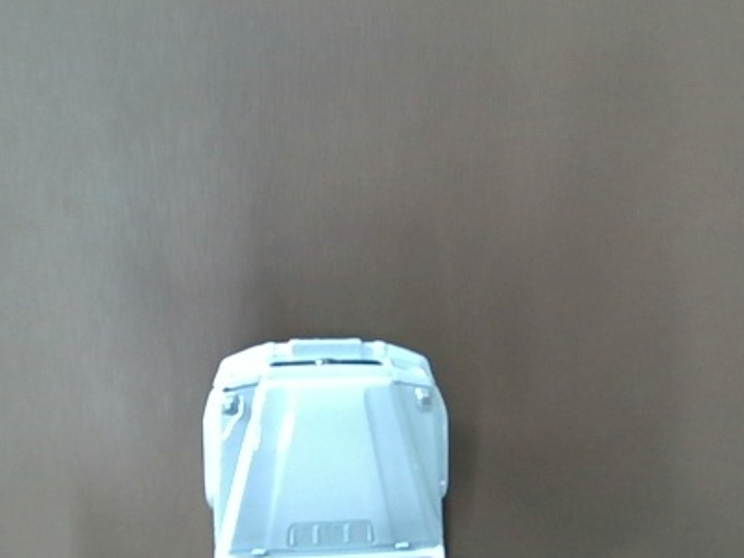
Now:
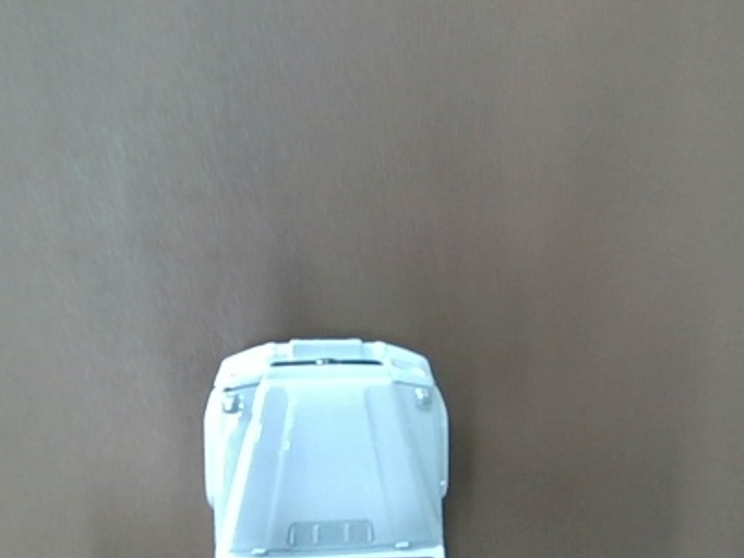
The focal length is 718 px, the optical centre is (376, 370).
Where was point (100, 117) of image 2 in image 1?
out of view
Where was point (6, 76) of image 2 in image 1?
out of view
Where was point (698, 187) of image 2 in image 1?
out of view
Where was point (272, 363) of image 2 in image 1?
moved
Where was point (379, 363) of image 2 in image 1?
moved
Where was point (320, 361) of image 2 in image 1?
moved
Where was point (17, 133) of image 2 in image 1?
out of view
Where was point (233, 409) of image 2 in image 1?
moved
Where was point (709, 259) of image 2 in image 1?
out of view
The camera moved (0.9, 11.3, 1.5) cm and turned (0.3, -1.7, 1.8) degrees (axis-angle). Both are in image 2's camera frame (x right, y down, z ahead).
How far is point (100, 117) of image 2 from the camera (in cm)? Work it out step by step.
In image 1: out of view, so can't triangulate
Depth by eye ~ 15.8 cm
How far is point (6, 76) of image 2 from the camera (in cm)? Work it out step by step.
In image 1: out of view, so can't triangulate
Depth by eye ~ 15.5 cm
